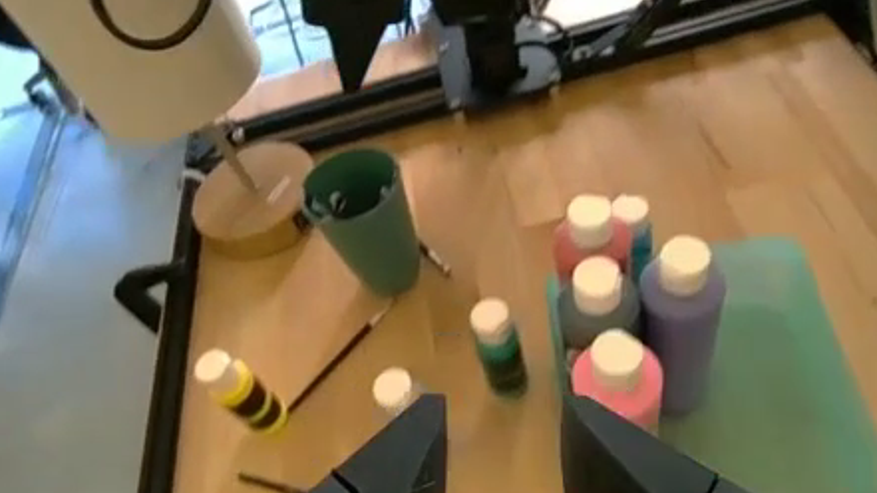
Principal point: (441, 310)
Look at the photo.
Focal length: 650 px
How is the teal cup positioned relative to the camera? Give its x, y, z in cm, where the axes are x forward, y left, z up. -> (55.4, 7.6, 10.6)
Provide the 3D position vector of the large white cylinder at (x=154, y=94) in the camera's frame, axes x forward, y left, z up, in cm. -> (50.1, 22.5, 16.9)
